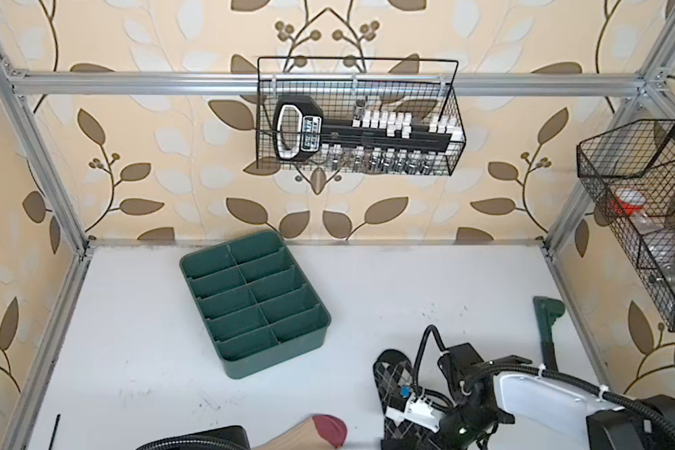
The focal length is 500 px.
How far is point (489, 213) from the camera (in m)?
1.21
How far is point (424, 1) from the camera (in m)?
0.84
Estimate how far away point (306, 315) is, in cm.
101.9
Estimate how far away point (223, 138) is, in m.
1.03
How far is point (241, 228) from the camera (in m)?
1.20
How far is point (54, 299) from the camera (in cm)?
117.5
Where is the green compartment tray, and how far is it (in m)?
(260, 303), 1.028 m
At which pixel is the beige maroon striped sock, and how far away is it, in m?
(314, 436), 0.901 m
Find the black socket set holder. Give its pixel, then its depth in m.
(301, 130), 0.849 m
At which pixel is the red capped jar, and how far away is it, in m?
(628, 201), 0.821 m
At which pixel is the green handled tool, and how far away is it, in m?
(548, 309), 1.071 m
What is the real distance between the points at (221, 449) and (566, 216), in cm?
105.5
